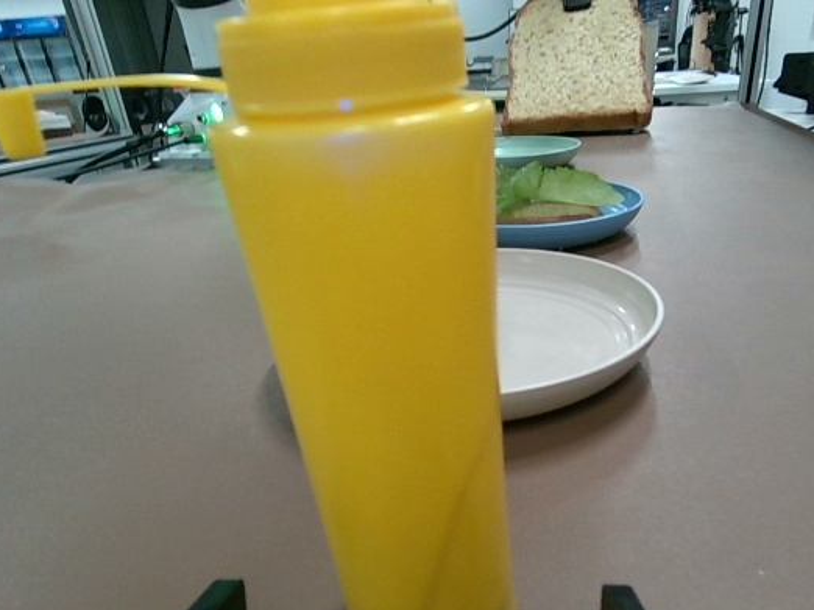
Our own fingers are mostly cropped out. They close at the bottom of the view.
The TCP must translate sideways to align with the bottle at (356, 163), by 0.6 cm left.
